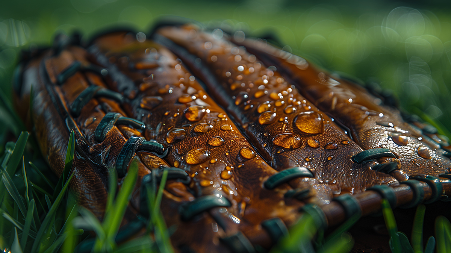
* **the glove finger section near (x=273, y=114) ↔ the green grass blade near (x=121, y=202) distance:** 6.0 centimetres.
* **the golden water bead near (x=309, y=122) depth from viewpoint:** 12.6 centimetres.
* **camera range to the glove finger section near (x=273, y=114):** 12.7 centimetres.
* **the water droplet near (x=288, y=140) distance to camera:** 11.9 centimetres.
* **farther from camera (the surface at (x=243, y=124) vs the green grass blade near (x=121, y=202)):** The surface at (x=243, y=124).
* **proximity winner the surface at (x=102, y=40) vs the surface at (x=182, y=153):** The surface at (x=182, y=153).
